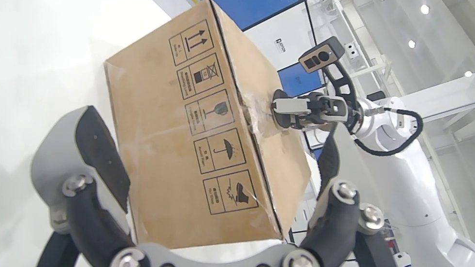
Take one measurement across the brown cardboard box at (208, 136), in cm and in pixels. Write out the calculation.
Real span ≈ 24.1 cm
Edges: (184, 12), (230, 242)
Apparent span = √((230 − 184)² + (242 − 12)²) = 235 px
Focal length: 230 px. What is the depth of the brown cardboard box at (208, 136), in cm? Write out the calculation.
Distance from the camera = focal length × real span ÷ apparent span = 230 × 24.1 ÷ 235 = 23.6 cm
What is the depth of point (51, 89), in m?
0.226
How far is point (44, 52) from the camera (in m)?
0.230
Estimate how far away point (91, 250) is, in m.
0.065
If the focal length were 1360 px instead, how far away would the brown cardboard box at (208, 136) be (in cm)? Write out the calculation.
Distance from the camera = focal length × real span ÷ apparent span = 1360 × 24.1 ÷ 235 = 139.5 cm
